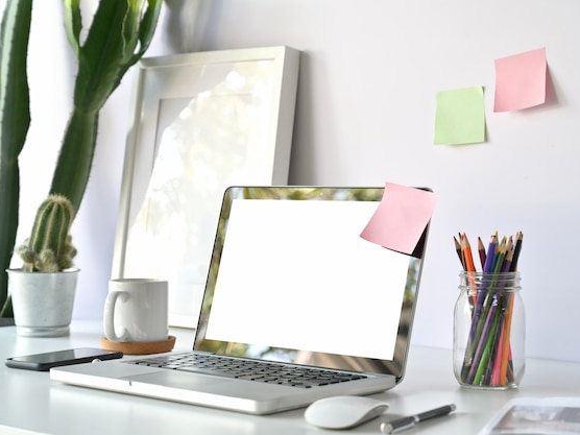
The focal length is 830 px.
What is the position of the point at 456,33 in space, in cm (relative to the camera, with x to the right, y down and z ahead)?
(24, -27, 121)

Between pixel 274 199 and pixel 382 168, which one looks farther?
pixel 382 168

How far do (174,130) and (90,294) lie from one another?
15.3 inches

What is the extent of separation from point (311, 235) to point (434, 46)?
392 millimetres

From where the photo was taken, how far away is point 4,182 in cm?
149

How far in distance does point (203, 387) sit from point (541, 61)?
2.16 feet

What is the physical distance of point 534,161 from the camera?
1.14 m

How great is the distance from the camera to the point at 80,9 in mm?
1644

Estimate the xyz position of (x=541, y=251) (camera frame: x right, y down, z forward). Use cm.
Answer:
(34, 5, 113)

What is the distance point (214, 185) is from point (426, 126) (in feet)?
1.19

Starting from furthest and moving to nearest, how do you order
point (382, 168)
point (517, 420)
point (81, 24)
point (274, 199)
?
point (81, 24) → point (382, 168) → point (274, 199) → point (517, 420)

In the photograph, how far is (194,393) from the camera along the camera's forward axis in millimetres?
771

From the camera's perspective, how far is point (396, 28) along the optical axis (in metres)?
1.26

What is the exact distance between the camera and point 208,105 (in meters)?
1.41

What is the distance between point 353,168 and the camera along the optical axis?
130 cm

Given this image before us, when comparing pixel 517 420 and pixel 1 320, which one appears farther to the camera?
pixel 1 320

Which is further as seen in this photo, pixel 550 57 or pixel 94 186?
pixel 94 186

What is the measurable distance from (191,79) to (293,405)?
811 mm

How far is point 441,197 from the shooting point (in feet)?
3.99

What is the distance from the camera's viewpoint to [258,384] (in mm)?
810

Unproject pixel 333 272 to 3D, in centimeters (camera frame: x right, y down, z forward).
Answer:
(5, 7, 98)

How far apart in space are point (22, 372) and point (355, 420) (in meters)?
0.43

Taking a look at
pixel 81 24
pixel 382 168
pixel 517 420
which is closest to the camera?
pixel 517 420
